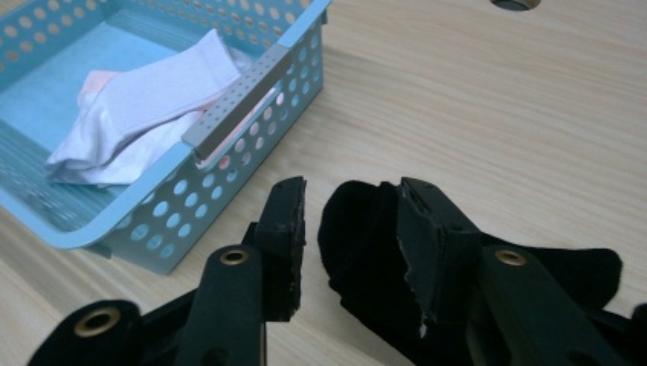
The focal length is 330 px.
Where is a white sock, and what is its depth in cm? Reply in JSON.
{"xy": [154, 99], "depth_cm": 25.6}
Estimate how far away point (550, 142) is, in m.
0.238
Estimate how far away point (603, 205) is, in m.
0.211
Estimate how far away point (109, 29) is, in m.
0.349
